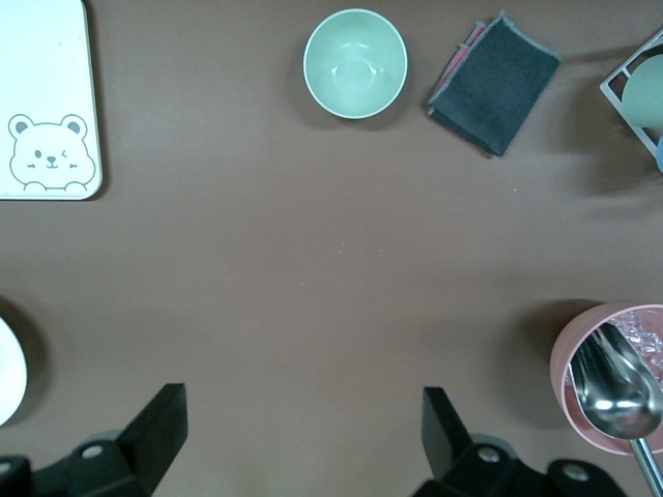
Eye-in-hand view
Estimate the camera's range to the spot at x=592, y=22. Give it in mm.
Approximately 496 millimeters.
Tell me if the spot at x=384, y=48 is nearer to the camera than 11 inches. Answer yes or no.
No
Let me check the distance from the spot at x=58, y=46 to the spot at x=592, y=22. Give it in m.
They're about 0.676 meters apart.
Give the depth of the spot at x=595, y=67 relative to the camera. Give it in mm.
Close to 505 millimeters.
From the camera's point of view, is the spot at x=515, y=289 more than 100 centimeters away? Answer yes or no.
No
